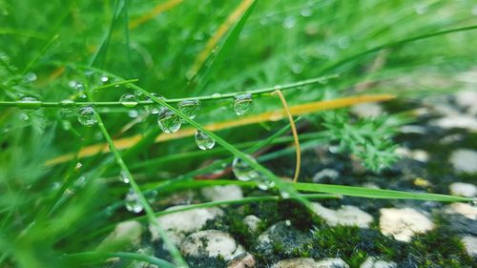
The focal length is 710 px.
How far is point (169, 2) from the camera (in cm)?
16.6
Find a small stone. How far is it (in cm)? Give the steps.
Location: (184, 221)
Edges: (150, 231), (221, 210)
Apparent size = √((221 − 150)² + (231 − 210)²) = 74 px
Physical size ≈ 1.4 cm
Distance from the camera = focal length × physical size ÷ apparent size = 710 × 1.4 ÷ 74 = 13.4 cm
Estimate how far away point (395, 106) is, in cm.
17.5
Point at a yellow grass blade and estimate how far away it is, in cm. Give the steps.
Location: (229, 123)
Edges: (46, 163), (389, 94)
Apparent size = √((389 − 46)² + (163 − 94)²) = 350 px
Physical size ≈ 7.3 cm
Distance from the camera = focal length × physical size ÷ apparent size = 710 × 7.3 ÷ 350 = 14.8 cm
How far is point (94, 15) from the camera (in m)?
0.166
